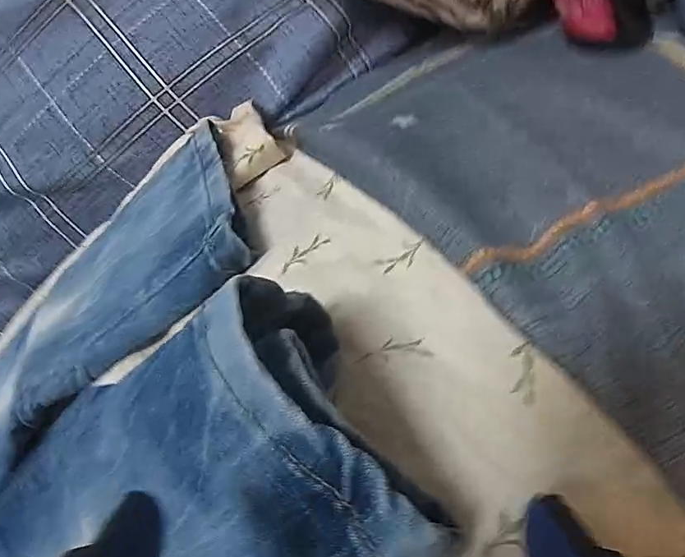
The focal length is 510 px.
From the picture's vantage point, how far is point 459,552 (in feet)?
0.388

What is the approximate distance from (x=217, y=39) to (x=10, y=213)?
0.828 ft

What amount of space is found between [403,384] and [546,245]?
72mm

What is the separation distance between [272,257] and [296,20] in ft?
0.875

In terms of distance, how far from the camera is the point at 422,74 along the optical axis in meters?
0.318

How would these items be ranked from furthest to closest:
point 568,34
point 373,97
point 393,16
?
point 393,16 → point 373,97 → point 568,34

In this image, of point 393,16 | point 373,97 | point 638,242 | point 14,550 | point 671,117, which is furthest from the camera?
point 393,16

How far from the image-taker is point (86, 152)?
40.6cm

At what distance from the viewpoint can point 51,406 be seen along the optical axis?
0.243 meters

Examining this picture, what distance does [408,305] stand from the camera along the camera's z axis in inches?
7.07

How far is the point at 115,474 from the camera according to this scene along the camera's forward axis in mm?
163

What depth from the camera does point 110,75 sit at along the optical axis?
39.1cm

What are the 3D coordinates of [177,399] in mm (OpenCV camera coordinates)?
(-48, 34, 137)

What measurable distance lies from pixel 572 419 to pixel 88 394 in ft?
0.726

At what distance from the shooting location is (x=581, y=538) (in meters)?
0.080

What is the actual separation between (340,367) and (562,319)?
0.079m

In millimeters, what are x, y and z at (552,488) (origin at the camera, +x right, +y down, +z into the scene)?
(56, 54, 117)

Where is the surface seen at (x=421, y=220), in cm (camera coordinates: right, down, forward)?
(3.2, -2.4, 20.3)

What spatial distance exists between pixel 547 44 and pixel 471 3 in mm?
53

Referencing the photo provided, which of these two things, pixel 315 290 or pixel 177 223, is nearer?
pixel 315 290

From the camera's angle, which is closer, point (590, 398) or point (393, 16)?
point (590, 398)

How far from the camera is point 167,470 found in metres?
0.145

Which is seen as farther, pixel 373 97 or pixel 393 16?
pixel 393 16
